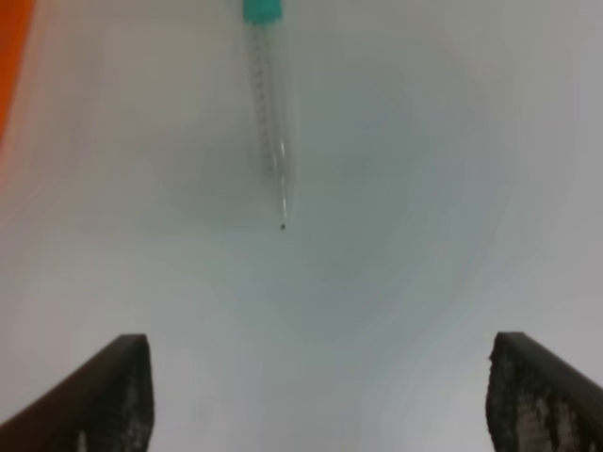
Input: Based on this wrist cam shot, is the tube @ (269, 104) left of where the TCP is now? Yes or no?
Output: Yes.
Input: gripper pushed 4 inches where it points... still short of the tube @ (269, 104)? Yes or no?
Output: Yes.
